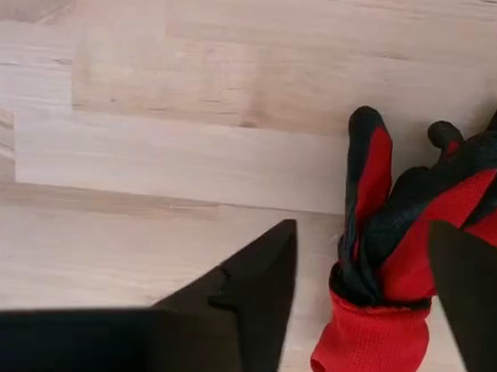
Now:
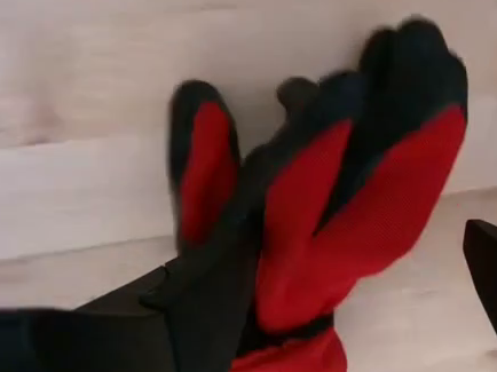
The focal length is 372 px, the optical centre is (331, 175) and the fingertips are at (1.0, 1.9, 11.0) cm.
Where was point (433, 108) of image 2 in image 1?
out of view
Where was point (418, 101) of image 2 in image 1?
out of view
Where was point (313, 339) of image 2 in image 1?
[415, 312]
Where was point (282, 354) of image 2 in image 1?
[397, 314]
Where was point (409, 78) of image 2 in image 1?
out of view
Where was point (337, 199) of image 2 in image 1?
[468, 221]
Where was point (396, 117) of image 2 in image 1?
out of view
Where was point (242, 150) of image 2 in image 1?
[393, 165]
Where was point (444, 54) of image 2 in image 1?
out of view
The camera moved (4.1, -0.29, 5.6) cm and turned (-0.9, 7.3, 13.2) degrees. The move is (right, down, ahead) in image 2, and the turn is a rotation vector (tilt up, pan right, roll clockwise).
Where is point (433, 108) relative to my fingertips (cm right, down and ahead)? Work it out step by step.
Match in image 1: out of view, so can't triangulate
Depth by eye ≈ 10.9 cm
Right of the camera = (x - centre x) · depth / focal length = (433 - 331) · 10.9 / 372 = 3.0 cm
Down from the camera = (y - centre y) · depth / focal length = (108 - 175) · 10.9 / 372 = -2.0 cm
Offset = (right, down, depth) - fingertips = (3.0, -2.0, 10.9) - (1.0, 1.9, 11.0) = (2.0, -3.9, -0.1) cm
Between the fingers? no
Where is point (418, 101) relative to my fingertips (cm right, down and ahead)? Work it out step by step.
Match in image 1: out of view, so can't triangulate
Depth by eye ≈ 11.0 cm
Right of the camera = (x - centre x) · depth / focal length = (418 - 331) · 11.0 / 372 = 2.6 cm
Down from the camera = (y - centre y) · depth / focal length = (101 - 175) · 11.0 / 372 = -2.2 cm
Offset = (right, down, depth) - fingertips = (2.6, -2.2, 11.0) - (1.0, 1.9, 11.0) = (1.6, -4.1, 0.0) cm
Between the fingers? no
